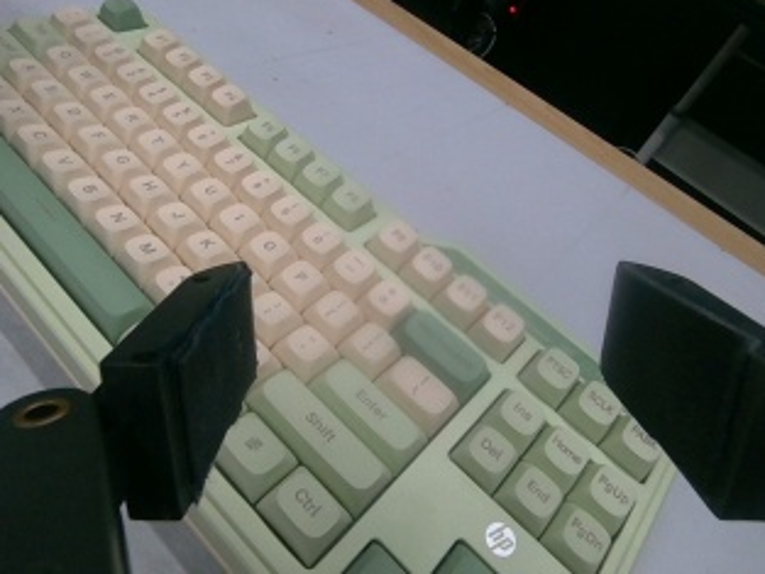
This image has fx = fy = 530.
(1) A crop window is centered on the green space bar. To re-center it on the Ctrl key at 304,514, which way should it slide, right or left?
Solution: right
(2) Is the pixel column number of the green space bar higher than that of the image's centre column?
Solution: no
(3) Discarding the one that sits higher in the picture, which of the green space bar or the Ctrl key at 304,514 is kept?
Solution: the Ctrl key
